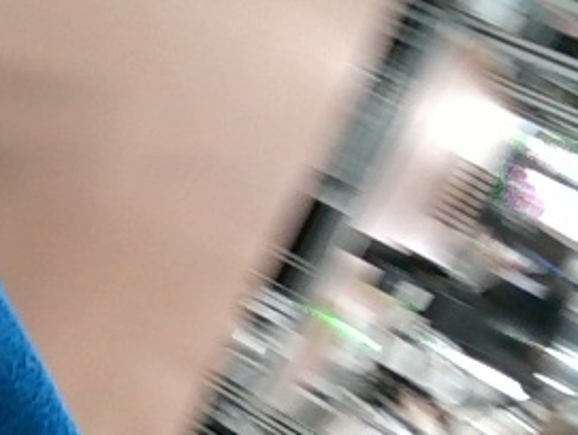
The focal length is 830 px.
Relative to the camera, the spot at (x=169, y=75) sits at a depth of 0.965 metres.
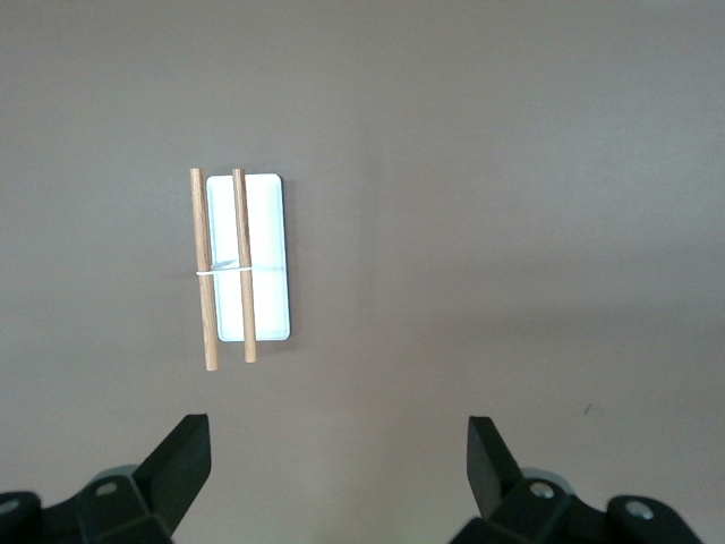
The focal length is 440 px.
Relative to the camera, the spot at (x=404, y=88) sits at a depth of 0.611 metres.
